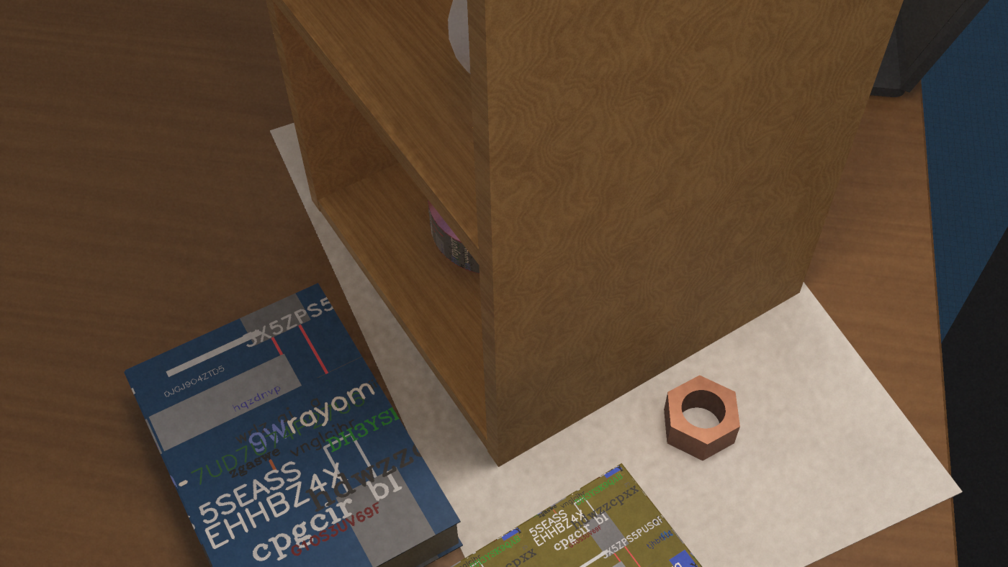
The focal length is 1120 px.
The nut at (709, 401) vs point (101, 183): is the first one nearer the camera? Yep
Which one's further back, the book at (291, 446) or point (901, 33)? In this photo, of the book at (291, 446) and point (901, 33), the more distant one is point (901, 33).
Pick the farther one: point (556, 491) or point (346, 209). Of point (556, 491) and point (346, 209), the one sitting further away is point (346, 209).
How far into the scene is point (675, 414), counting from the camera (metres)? From the viewpoint of this photo, point (675, 414) is 0.630 meters away.
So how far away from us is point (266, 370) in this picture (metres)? From the lens, point (266, 370) is about 0.636 meters away.
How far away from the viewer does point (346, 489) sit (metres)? The depth at point (346, 489) is 0.592 meters.
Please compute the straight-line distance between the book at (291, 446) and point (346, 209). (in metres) The direct distance between the book at (291, 446) and point (346, 209) works out to 0.184 meters.
